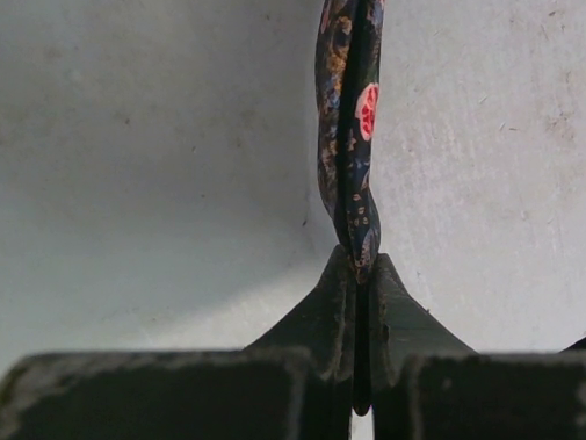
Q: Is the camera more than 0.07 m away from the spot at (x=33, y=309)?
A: Yes.
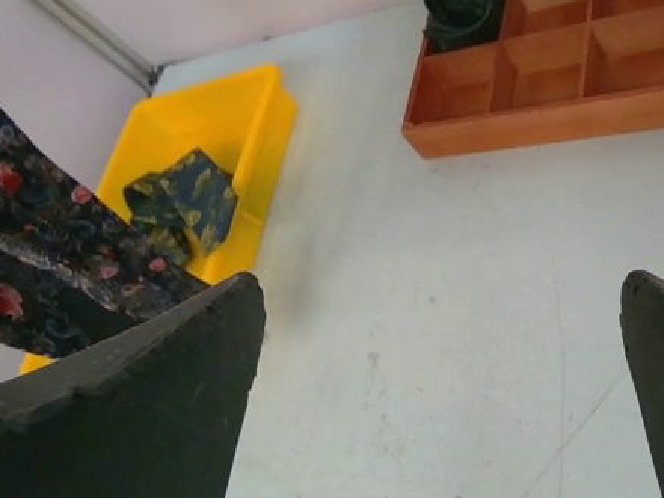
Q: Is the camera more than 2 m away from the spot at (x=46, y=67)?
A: No.
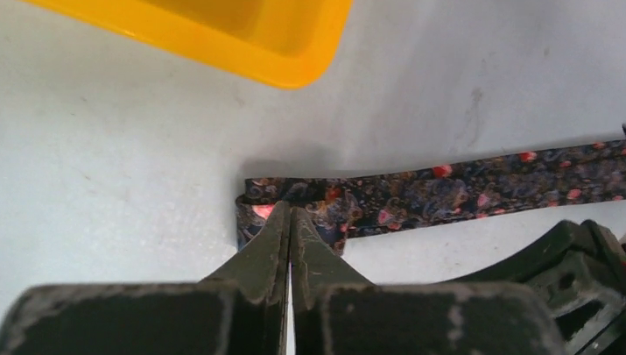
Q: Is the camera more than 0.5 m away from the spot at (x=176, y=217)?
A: No.
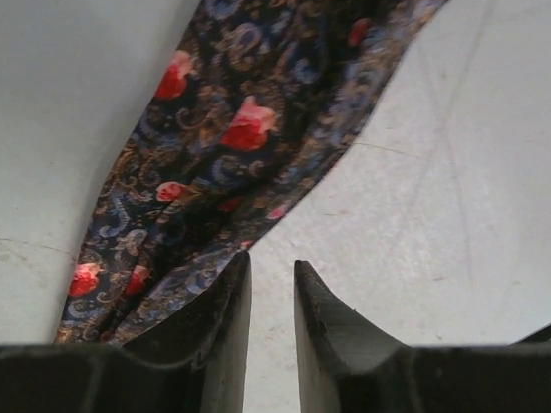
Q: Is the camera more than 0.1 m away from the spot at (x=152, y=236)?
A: Yes.
